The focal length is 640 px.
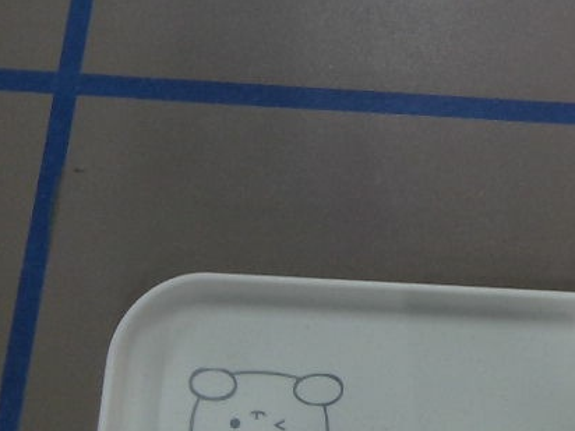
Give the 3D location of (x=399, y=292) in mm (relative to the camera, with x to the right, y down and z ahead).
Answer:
(45, 31, 257)

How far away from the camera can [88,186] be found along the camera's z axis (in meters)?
0.281

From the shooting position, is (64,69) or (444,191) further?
(64,69)

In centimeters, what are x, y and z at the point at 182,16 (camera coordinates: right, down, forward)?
(-4.7, -9.0, 29.4)

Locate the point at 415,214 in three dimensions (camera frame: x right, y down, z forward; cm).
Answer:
(5.4, -0.1, 26.9)

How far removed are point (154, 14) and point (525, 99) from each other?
17.0 cm

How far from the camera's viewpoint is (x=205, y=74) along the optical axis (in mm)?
287

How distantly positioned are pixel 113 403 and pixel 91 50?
5.95 inches

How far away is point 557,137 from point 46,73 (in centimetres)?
22.6

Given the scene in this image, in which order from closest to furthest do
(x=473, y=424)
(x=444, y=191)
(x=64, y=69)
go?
(x=473, y=424), (x=444, y=191), (x=64, y=69)

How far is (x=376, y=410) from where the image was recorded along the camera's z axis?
0.251 metres

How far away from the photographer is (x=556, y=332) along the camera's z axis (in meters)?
0.251

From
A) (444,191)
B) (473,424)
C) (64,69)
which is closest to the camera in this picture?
(473,424)

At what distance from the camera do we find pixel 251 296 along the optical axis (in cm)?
26.3

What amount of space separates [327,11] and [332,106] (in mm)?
46

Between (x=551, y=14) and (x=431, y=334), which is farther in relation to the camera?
(x=551, y=14)

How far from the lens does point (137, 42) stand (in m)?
0.292

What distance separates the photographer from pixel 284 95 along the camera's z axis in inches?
11.14

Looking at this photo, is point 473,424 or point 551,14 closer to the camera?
point 473,424

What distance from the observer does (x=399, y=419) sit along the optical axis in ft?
0.821

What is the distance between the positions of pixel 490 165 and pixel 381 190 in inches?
1.91

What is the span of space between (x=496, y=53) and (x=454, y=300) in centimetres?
11.3

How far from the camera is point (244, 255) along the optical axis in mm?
271
